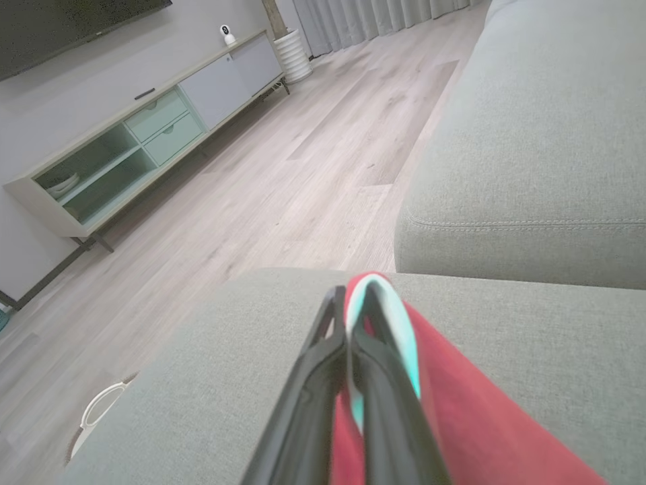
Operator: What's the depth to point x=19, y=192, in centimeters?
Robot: 169 cm
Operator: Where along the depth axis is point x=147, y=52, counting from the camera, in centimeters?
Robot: 230 cm
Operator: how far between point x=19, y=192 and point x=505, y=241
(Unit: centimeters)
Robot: 215 cm
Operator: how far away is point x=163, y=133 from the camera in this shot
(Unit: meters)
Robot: 2.06 m
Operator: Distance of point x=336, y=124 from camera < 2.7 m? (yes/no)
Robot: yes
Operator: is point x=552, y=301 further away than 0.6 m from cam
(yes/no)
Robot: no
